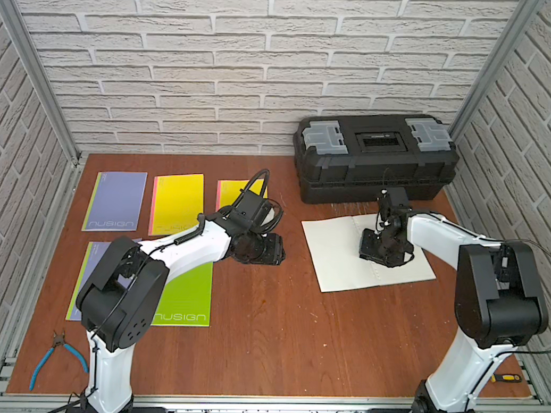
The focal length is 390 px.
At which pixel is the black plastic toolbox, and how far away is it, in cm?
(349, 158), 99.0 cm
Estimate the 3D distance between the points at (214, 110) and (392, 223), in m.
0.625
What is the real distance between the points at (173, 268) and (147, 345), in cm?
40.4
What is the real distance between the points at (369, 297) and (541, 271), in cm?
37.3
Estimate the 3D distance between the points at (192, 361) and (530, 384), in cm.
73.7
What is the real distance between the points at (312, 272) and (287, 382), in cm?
26.9
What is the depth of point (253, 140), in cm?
122.9
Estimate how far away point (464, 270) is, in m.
0.534
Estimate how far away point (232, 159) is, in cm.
123.1
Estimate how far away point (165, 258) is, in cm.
54.3
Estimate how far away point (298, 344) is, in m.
0.868
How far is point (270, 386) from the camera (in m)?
0.812
